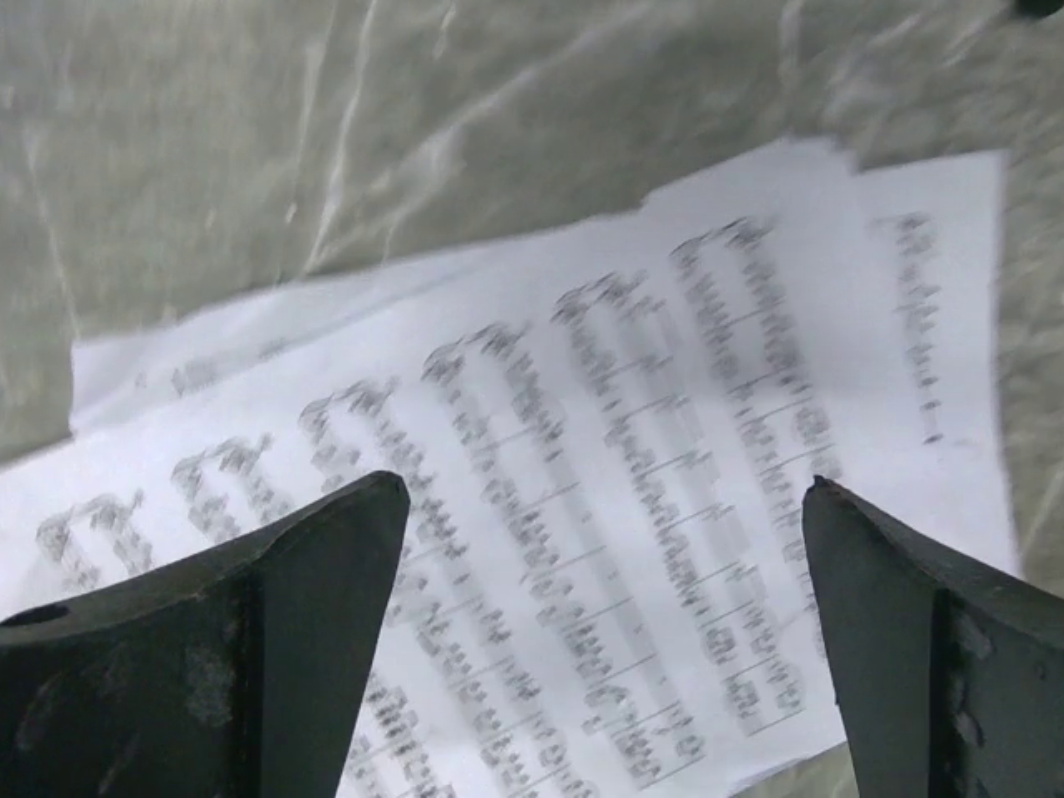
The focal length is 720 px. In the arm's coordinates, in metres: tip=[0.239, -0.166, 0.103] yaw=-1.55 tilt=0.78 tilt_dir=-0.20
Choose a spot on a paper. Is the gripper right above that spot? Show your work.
Paper: at (605, 398)
Where the gripper would land: (554, 419)
Offset right in the image ~ 0.017 m
Offset up in the image ~ 0.007 m
Image right, in the arm's axes = (cos(yaw), sin(yaw)) = (cos(-1.55), sin(-1.55)) = (0.021, -1.000)
Image up, in the arm's axes = (-sin(yaw), cos(yaw)) = (1.000, 0.021)
Move = offset right * image right + offset up * image up = 0.017 * (0.021, -1.000) + 0.007 * (1.000, 0.021) = (0.007, -0.017) m
Target = tip + move = (0.239, -0.166) + (0.007, -0.017) = (0.246, -0.183) m
Length of the move = sqrt(0.007**2 + (-0.017)**2) = 0.018 m
Lined up (within 0.02 m)? 0.018 < 0.02, so yes
